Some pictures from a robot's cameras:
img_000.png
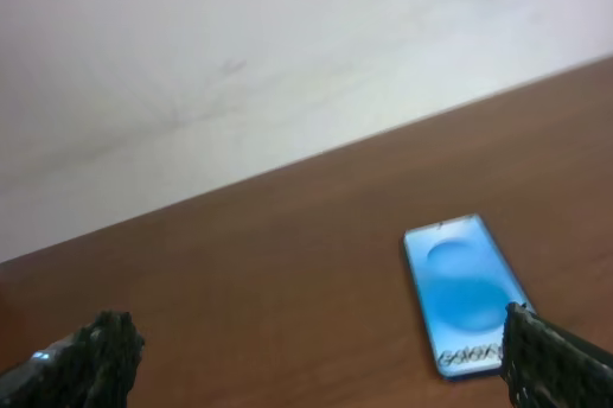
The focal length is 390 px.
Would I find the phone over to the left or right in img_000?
right
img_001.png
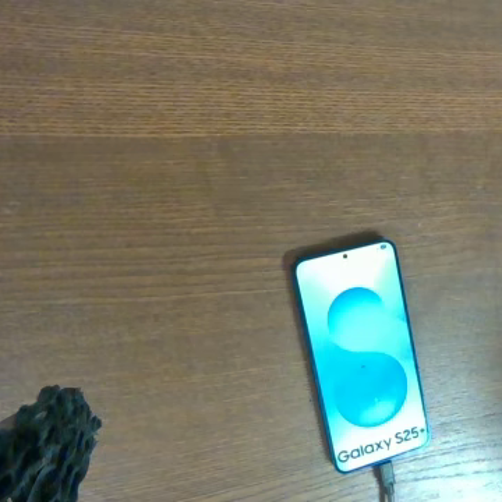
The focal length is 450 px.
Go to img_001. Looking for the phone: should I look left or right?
right
